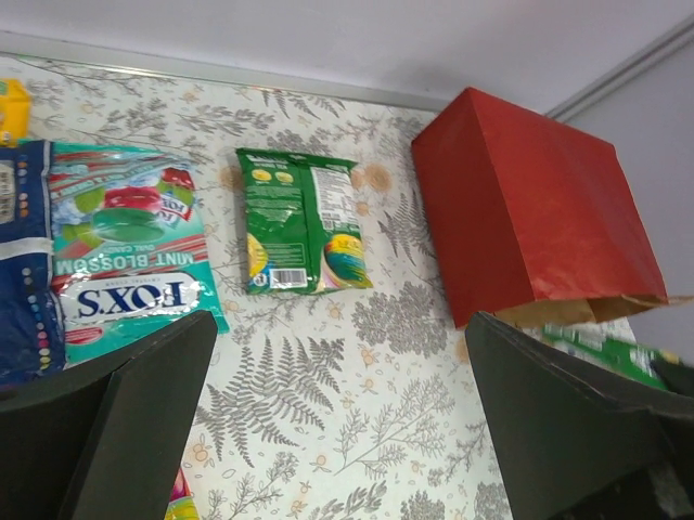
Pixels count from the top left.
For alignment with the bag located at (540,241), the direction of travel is right.
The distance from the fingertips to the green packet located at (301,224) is 11 inches.
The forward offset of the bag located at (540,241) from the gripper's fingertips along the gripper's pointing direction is 9 inches.
